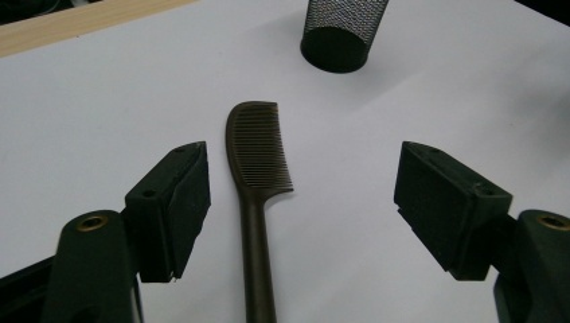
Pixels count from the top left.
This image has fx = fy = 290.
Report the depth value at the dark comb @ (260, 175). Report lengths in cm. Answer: 24.5 centimeters
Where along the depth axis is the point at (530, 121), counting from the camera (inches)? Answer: 12.8 inches
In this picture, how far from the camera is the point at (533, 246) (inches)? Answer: 2.4 inches
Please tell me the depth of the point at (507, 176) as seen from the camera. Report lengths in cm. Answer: 28.0 centimeters
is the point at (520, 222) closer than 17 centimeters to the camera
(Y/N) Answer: Y
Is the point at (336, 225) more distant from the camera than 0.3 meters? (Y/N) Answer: N
